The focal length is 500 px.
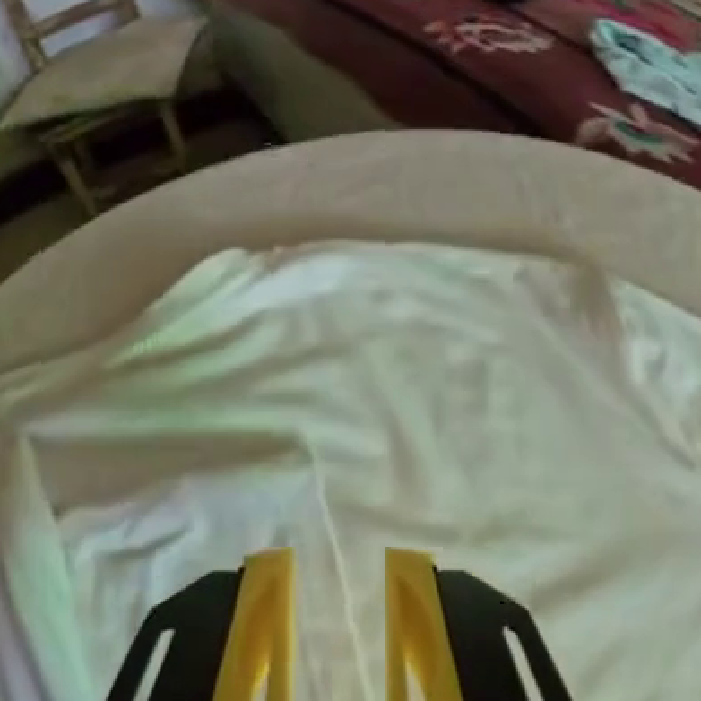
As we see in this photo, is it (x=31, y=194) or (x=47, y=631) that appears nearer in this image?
(x=47, y=631)

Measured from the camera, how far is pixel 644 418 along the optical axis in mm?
238

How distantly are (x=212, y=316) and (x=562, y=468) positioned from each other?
188mm

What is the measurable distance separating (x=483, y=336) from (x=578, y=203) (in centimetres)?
15.4

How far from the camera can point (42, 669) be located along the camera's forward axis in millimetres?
163

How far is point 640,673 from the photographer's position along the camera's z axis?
165 millimetres

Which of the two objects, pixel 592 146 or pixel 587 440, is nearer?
pixel 587 440

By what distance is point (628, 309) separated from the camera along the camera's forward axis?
282mm

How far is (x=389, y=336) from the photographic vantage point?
260 millimetres

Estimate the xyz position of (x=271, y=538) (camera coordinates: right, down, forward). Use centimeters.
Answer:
(-3.4, 7.8, 20.0)

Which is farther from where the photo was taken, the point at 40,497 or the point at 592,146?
the point at 592,146

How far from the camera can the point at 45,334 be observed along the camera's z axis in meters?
0.279

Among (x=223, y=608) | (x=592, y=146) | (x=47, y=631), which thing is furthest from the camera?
(x=592, y=146)

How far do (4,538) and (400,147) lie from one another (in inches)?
13.68

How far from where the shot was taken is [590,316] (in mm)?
275

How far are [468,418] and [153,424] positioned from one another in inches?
5.90

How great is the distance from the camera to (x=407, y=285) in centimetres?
27.8

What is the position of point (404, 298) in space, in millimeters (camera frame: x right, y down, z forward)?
(28, -28, 273)

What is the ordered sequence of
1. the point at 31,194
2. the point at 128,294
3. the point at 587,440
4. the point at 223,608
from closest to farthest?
the point at 223,608 < the point at 587,440 < the point at 128,294 < the point at 31,194

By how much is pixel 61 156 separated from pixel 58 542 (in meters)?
1.350

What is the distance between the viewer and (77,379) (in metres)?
0.251

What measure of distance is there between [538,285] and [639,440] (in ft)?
0.333

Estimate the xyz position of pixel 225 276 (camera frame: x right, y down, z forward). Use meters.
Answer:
(-0.065, -0.041, 0.270)
